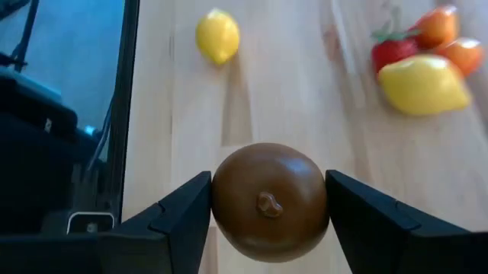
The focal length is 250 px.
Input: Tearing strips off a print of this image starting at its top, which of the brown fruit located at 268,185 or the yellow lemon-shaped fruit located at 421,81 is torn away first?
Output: The yellow lemon-shaped fruit
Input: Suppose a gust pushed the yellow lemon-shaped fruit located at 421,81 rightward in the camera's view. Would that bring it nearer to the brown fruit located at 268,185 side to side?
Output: No
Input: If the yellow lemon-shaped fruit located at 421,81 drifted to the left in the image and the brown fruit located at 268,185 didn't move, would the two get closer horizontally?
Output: Yes
